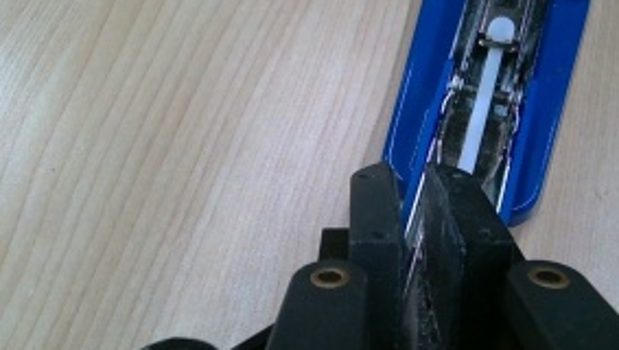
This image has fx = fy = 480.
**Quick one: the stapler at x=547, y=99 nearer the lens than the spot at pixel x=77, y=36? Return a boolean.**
True

